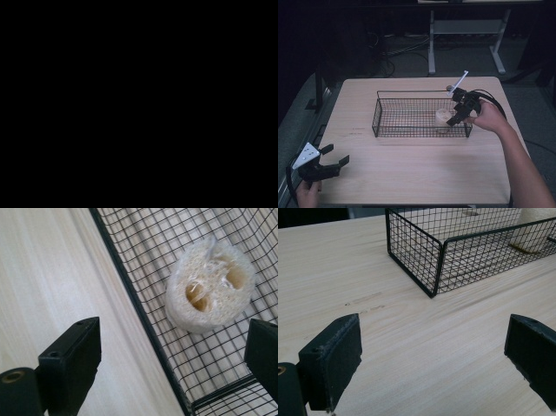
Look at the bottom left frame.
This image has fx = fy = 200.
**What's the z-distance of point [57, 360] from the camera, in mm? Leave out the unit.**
64

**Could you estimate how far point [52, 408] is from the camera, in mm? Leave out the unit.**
69

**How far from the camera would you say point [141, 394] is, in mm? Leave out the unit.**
216

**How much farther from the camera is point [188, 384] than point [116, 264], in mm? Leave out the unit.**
58

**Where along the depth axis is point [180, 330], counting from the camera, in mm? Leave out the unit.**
217

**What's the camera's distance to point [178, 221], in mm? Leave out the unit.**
234

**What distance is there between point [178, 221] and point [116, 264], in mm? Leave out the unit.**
124

